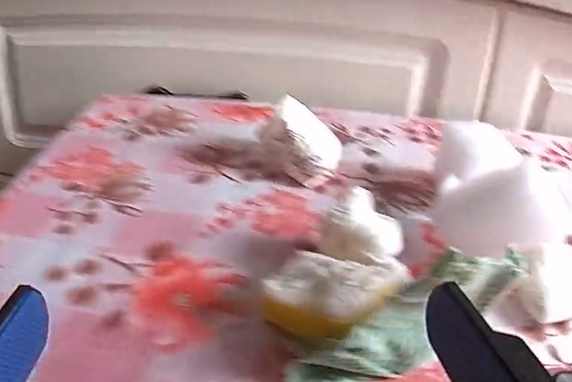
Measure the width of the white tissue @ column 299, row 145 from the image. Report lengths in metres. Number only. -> 0.070
